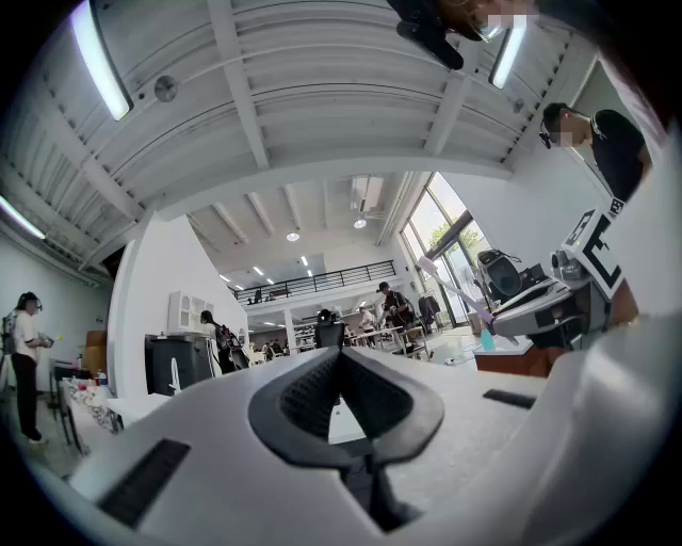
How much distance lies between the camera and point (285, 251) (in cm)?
742.8

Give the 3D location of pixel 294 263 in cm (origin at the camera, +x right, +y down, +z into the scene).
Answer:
(-220.9, -32.6, 767.7)

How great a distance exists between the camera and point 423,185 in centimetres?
472.0

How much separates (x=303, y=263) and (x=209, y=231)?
4.614 m

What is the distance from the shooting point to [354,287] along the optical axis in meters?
7.102

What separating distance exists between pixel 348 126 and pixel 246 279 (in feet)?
26.095

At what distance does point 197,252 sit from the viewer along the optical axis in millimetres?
2896

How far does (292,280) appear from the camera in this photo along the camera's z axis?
23.803 feet

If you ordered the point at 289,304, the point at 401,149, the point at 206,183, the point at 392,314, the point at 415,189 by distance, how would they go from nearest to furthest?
1. the point at 206,183
2. the point at 401,149
3. the point at 392,314
4. the point at 415,189
5. the point at 289,304

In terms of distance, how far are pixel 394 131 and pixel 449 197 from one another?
3590 mm

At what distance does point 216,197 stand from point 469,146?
3376 millimetres

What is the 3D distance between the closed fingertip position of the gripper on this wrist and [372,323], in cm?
552.7

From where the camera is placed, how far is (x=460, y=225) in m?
3.691

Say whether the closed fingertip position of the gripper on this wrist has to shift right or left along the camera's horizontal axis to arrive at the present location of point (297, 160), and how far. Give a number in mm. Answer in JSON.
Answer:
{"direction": "left", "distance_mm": 428}

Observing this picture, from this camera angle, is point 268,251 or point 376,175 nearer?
point 376,175

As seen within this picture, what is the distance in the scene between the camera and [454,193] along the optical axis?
11.952ft

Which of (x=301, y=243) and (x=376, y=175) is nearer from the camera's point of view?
(x=376, y=175)

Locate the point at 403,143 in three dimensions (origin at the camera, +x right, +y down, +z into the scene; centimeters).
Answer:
(76.5, -153.9, 157.6)

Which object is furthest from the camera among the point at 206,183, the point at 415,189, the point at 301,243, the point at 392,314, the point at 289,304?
the point at 301,243

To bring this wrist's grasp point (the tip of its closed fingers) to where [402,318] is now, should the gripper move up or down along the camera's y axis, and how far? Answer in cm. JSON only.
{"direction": "down", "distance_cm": 75.5}

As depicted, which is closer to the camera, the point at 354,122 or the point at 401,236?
the point at 354,122

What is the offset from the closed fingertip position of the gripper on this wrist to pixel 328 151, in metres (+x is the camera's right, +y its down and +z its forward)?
(-0.125, -1.287, 1.341)

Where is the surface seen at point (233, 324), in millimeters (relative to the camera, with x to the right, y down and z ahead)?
(-2880, 1473, 3802)

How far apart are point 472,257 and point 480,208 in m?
1.459

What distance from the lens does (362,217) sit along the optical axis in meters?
7.237

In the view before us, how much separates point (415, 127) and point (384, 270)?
639.7 cm

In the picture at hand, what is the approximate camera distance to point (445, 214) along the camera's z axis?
4198mm
